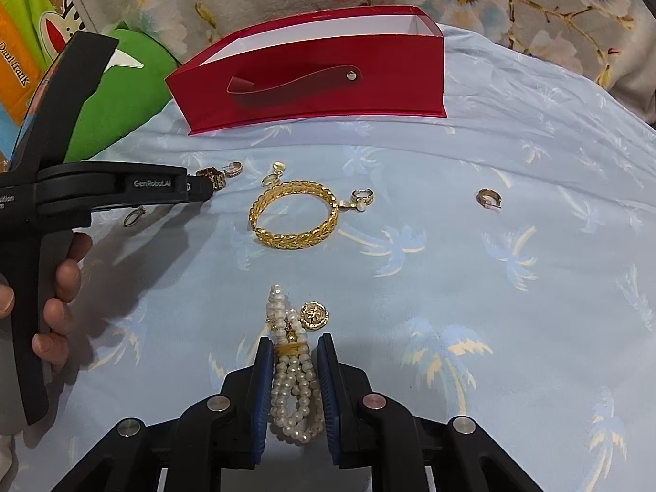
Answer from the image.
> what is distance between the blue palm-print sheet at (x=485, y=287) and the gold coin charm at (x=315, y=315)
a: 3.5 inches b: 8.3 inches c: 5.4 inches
a
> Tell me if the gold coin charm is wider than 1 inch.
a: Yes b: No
b
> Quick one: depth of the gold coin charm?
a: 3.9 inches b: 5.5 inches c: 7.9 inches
b
